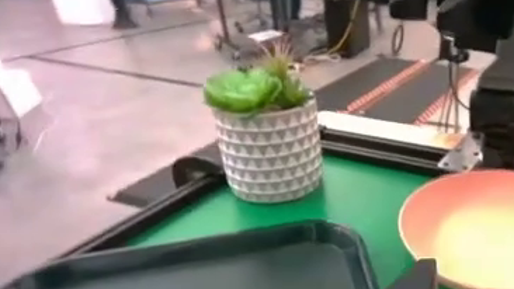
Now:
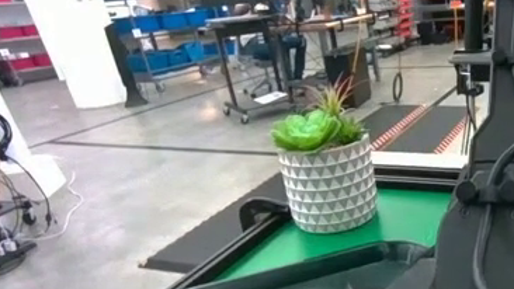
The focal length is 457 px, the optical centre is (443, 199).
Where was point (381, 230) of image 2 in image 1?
[325, 206]
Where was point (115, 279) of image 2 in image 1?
[82, 210]
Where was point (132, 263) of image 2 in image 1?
[101, 194]
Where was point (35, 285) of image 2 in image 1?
[2, 206]
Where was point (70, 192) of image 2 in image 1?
[44, 113]
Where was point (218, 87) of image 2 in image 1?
[212, 18]
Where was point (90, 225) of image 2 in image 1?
[62, 150]
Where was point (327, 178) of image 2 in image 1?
[262, 145]
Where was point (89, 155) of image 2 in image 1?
[69, 75]
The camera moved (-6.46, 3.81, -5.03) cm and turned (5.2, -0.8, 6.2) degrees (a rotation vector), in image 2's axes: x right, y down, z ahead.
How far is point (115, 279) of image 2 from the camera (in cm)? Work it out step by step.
Match in image 1: (82, 210)
Lens distortion: too large to triangulate
Estimated depth ~ 229.6 cm
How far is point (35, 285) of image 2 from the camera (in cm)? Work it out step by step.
Match in image 1: (2, 206)
Lens distortion: too large to triangulate
Estimated depth ~ 229.5 cm
